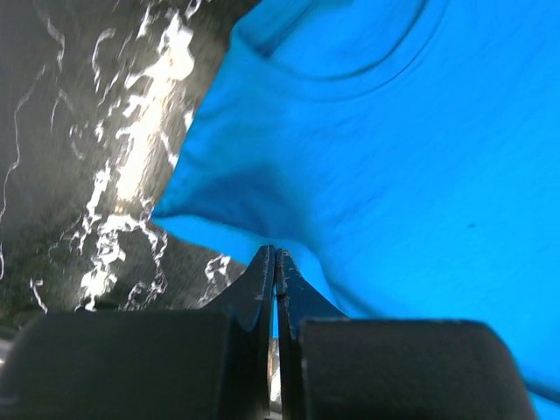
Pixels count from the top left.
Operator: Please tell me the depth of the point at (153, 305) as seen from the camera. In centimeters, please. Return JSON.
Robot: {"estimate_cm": 32}
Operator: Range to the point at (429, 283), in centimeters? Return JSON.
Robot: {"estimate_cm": 32}
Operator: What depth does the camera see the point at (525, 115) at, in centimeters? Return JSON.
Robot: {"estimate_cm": 26}
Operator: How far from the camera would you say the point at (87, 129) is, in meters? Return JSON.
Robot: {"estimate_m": 0.25}
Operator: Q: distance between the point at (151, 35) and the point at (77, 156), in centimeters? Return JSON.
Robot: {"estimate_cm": 10}
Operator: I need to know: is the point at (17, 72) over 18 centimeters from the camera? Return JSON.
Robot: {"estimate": true}
